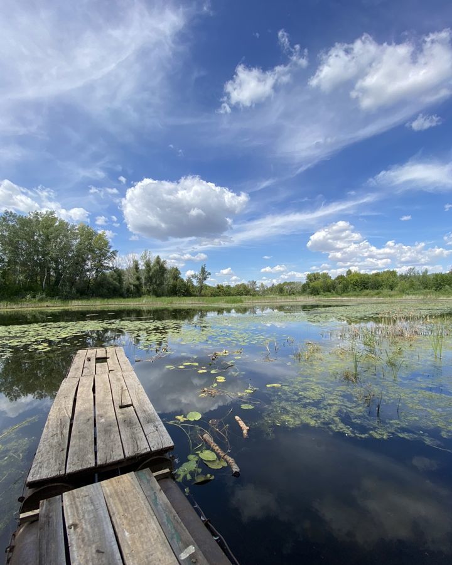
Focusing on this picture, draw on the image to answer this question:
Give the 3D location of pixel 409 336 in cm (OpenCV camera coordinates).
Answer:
(594, 174, 847)

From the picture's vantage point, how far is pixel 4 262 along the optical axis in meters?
28.4

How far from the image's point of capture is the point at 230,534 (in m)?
1.92

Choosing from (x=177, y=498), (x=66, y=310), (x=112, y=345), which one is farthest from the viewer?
(x=66, y=310)

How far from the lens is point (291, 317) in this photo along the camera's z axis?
16.0m

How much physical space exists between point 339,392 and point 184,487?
3083 mm

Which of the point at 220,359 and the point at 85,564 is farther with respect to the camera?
the point at 220,359

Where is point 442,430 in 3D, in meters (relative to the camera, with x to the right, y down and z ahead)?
(2.68, 1.83, 3.24)

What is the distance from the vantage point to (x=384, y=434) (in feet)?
10.3

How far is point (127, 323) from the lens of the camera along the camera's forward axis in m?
13.1

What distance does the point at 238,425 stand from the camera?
3389 mm

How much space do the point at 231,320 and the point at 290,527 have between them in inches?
501

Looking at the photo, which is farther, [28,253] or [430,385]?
[28,253]

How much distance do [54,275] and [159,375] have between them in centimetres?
3382

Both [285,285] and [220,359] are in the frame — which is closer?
[220,359]

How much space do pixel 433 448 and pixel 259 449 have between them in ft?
6.29

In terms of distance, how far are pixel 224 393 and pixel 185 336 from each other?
17.9 feet

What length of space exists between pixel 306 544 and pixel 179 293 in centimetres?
4186

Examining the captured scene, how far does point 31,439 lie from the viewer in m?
3.20

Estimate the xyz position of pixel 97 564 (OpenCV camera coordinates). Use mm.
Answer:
(-622, 1364, 1269)

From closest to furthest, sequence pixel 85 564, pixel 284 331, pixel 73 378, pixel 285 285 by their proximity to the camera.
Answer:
pixel 85 564
pixel 73 378
pixel 284 331
pixel 285 285

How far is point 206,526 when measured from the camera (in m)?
1.73

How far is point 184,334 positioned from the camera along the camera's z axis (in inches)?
396
